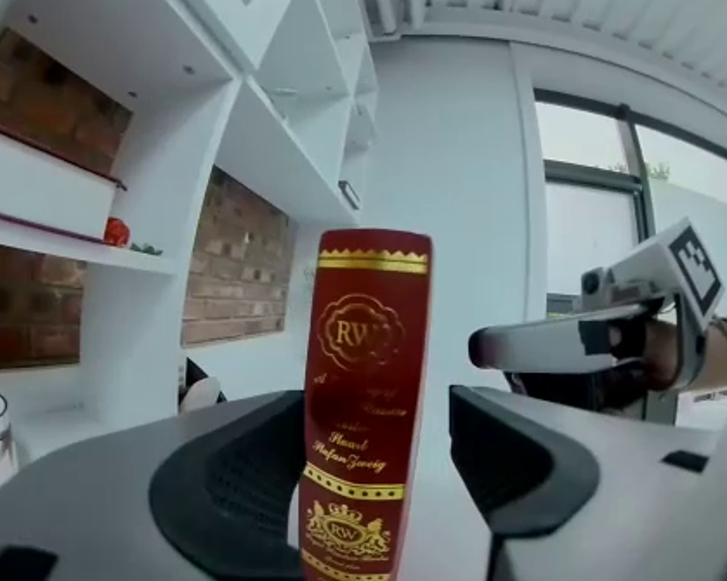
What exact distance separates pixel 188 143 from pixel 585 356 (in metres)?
0.41

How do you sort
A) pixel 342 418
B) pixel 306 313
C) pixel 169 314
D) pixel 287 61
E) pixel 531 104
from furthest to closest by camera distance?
pixel 531 104 → pixel 306 313 → pixel 287 61 → pixel 169 314 → pixel 342 418

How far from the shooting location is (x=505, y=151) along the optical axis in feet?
3.70

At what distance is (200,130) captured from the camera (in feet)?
0.81

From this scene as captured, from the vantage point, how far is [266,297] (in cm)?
93.8

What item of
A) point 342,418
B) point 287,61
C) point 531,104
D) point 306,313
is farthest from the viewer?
point 531,104

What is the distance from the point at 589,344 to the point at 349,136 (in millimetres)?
972

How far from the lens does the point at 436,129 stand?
1.21 meters

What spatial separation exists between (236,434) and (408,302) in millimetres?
62

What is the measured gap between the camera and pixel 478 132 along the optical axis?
116.4 centimetres

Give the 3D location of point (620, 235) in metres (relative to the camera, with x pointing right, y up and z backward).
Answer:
(1.640, 0.319, -1.219)

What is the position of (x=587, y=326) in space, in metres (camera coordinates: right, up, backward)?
(0.120, -0.022, -0.114)

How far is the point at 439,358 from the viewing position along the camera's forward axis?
3.743ft

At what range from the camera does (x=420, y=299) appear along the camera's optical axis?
3.23 inches

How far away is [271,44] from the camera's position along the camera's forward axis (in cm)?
46.1

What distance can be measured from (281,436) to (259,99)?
41.2 centimetres

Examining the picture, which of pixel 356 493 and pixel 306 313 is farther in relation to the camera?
pixel 306 313

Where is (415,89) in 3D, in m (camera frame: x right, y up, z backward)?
(0.295, 1.172, -1.251)

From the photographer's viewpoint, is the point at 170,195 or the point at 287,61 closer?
the point at 170,195

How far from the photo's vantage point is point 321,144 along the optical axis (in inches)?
25.71

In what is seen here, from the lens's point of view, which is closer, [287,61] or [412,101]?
[287,61]

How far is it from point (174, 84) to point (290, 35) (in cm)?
38.7

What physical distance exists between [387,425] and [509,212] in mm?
1310
